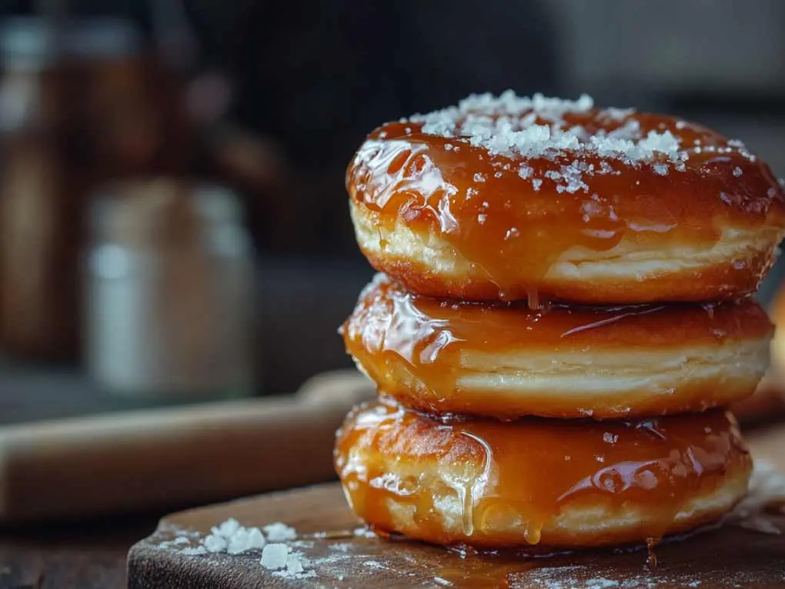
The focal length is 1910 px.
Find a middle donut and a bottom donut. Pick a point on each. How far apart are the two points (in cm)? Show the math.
Middle donut: at (557, 356), depth ≈ 41.2 cm
Bottom donut: at (537, 475), depth ≈ 41.7 cm
Difference in the image plane ≈ 2.6 cm
Depth difference = 41.7 − 41.2 = 0.5 cm
Straight-line distance = √(difference in the image plane² + depth difference²) = √(2.6² + 0.5²) = 2.6 cm
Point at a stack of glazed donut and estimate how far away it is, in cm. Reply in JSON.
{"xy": [553, 321], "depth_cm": 41.5}
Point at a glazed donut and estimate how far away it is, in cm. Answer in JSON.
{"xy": [564, 203], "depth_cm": 40.8}
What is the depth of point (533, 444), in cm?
41.9
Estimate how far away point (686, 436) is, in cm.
43.4
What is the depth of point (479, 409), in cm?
42.0
